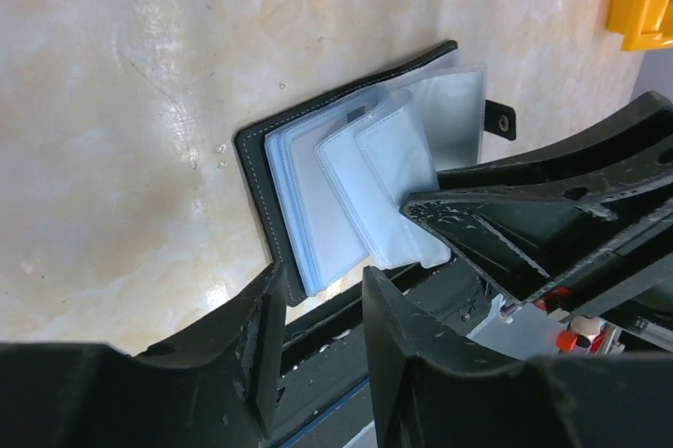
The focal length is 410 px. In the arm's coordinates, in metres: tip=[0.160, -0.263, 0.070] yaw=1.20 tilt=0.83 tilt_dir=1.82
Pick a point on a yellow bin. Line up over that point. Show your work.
Yellow bin: pixel (657, 23)
Going straight down, the gripper lands at: (238, 226)
Offset right in the picture ≈ 0.410 m
Offset up in the picture ≈ 0.097 m
Picture right, in the arm's axes = (cos(yaw), sin(yaw)) = (cos(1.20), sin(1.20)) = (0.362, 0.932)
Picture up, in the arm's axes = (-sin(yaw), cos(yaw)) = (-0.932, 0.362)
Move = offset right * picture right + offset up * picture up = 0.410 * (0.362, 0.932) + 0.097 * (-0.932, 0.362) = (0.058, 0.417) m
Goal = tip + move = (0.160, -0.263) + (0.058, 0.417) = (0.218, 0.154) m
Distance to move = sqrt(0.058^2 + 0.417^2) = 0.421 m
Lined up before moving (within 0.02 m)? 0.421 >= 0.02, so no
